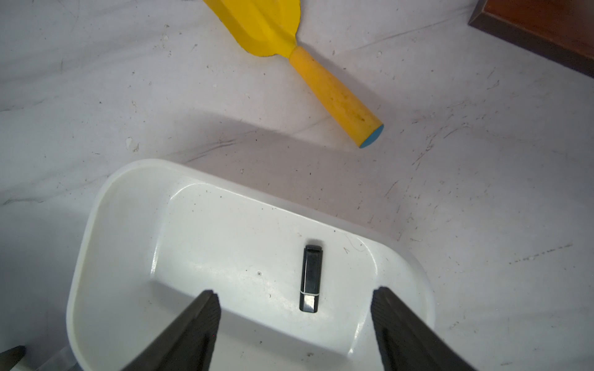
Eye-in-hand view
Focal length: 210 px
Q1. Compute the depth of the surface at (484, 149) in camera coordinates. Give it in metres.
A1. That's 0.188 metres.

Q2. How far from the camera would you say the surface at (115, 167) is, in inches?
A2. The depth is 8.6 inches.

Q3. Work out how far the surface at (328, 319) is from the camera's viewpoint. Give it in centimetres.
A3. About 20.0 centimetres.

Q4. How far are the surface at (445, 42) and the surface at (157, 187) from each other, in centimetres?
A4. About 29.5 centimetres, straight-line.

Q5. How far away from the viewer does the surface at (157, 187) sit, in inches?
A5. It's 7.8 inches away.

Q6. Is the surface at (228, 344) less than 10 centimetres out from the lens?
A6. Nope.

